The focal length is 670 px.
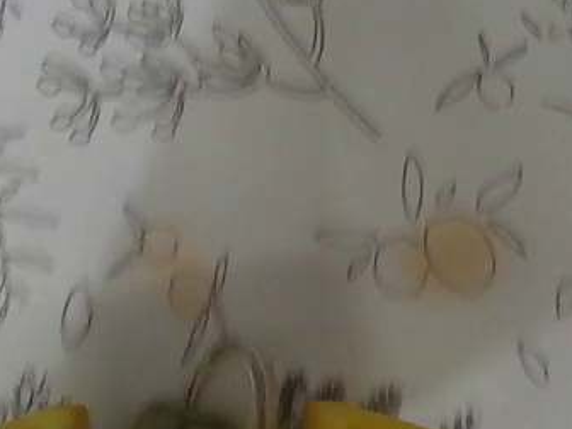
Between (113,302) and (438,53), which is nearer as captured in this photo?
(113,302)

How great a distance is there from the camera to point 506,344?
109 millimetres

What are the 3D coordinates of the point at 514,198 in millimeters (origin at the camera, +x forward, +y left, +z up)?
(115, -37, 3)

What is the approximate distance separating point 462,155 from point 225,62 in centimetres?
4.3

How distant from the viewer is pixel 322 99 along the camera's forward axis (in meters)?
0.114

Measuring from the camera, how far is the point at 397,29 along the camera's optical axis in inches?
4.72

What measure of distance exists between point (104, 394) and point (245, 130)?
4.7 cm

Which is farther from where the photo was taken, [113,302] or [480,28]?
[480,28]

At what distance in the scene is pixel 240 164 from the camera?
0.109m

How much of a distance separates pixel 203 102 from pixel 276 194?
20 mm

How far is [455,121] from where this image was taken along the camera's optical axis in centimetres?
11.7

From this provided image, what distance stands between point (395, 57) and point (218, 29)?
0.102 feet

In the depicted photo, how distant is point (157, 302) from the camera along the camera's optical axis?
0.331 feet

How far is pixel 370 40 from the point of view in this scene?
118 mm

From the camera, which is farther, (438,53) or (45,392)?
(438,53)

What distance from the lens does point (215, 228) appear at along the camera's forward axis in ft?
0.345

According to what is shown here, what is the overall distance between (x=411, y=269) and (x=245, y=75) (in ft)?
0.137

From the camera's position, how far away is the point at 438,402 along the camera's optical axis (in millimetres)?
105

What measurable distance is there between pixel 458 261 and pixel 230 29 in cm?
5.4

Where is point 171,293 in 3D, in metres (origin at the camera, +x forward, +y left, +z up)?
(0.102, 0.018, -0.012)

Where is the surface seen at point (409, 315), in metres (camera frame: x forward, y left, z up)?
(0.107, -0.019, -0.016)
